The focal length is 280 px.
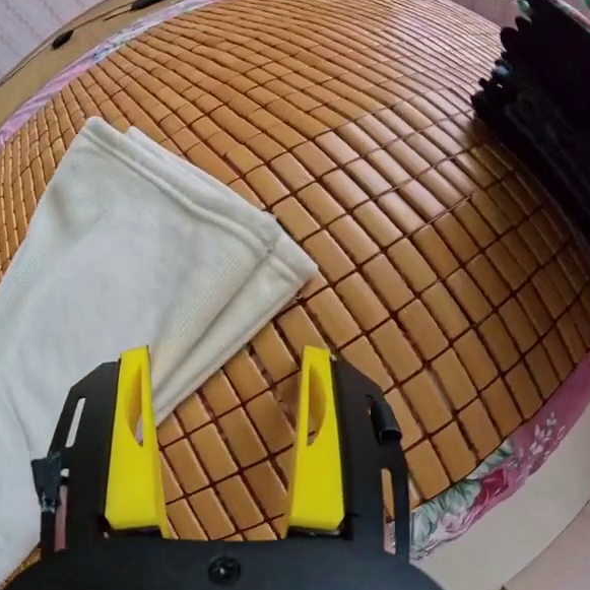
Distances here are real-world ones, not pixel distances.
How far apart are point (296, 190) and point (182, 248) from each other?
3.68 inches

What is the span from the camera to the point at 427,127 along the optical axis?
22.6 centimetres

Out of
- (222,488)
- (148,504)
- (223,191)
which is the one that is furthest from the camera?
(223,191)

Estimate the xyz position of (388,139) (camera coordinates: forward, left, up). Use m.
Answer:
(0.222, -0.082, 0.130)

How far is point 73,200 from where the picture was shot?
0.22m

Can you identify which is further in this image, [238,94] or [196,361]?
[238,94]

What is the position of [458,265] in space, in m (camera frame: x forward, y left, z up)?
(0.184, -0.113, 0.023)

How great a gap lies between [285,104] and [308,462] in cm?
28.8

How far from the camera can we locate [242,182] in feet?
0.71

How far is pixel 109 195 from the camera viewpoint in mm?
217

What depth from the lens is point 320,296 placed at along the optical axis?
18.3 centimetres

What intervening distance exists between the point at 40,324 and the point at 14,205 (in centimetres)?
23.6

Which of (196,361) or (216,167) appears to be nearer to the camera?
(196,361)

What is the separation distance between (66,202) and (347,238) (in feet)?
0.86

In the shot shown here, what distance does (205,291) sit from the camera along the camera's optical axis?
17.8 centimetres

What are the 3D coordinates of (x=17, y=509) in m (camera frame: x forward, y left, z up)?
(0.123, 0.249, -0.193)

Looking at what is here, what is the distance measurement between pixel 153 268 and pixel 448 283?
0.666 ft

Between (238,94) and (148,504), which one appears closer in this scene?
(148,504)

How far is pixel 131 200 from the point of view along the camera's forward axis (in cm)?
21.2

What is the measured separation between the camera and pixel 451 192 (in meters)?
0.20

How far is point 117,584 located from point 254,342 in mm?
152

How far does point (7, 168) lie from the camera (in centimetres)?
30.0

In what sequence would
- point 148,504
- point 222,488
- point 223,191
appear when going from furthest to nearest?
point 223,191 > point 222,488 > point 148,504
